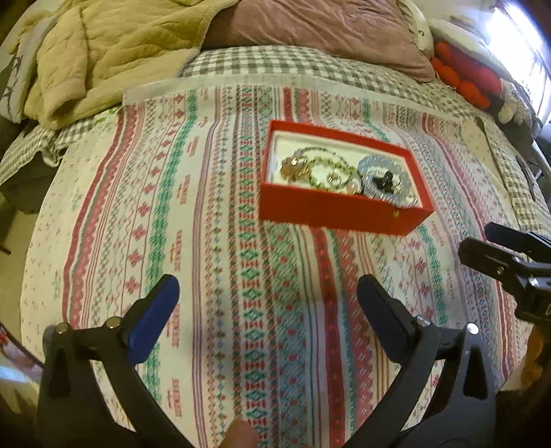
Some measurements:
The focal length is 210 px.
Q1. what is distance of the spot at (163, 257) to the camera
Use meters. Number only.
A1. 0.182

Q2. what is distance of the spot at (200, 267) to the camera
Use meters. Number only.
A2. 0.178

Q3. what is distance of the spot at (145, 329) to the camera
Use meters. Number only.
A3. 0.066

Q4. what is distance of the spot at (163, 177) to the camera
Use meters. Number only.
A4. 0.226

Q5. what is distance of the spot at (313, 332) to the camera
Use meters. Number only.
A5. 0.156

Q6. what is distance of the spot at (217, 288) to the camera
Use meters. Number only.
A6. 0.170

